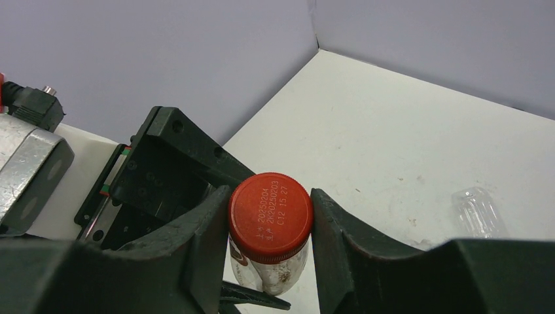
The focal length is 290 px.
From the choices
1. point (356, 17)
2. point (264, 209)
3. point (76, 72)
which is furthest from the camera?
point (356, 17)

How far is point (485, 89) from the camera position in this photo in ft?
2.081

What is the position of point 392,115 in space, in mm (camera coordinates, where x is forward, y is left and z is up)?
(702, -290, 102)

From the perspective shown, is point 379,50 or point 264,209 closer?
point 264,209

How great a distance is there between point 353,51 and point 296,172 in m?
0.423

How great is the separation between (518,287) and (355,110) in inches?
29.61

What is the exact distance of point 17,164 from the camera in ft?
0.346

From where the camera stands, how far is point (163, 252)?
2.51 inches

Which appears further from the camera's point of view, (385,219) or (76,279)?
(385,219)

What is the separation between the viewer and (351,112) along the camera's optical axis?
2.451ft

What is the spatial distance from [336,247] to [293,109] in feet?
2.512

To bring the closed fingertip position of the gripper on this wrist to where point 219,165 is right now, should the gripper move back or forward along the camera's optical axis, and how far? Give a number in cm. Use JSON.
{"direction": "forward", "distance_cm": 3.6}

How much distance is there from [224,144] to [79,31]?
0.447m

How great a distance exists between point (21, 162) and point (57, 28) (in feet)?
1.626

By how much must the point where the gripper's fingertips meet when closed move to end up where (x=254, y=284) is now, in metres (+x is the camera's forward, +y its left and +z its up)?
(0.015, 0.009, -0.056)

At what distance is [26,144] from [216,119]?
0.685 meters

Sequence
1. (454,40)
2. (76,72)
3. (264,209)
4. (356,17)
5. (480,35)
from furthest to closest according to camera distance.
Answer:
(356,17) → (454,40) → (480,35) → (76,72) → (264,209)

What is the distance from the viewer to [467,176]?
22.18 inches

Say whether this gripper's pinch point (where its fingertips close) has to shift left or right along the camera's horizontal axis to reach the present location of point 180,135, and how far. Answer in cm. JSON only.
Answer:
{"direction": "left", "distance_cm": 5.4}

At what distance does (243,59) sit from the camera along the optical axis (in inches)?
29.71

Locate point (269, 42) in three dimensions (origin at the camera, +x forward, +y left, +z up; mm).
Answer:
(791, 17, 317)

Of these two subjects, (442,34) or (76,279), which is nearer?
(76,279)

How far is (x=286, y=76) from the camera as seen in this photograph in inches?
35.23

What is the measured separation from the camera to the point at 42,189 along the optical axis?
0.377 ft

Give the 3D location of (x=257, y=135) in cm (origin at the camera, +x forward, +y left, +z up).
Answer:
(80.7, 5.0, 6.1)

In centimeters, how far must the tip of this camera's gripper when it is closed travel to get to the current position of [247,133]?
68.2

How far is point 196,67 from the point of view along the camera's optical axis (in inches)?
26.43
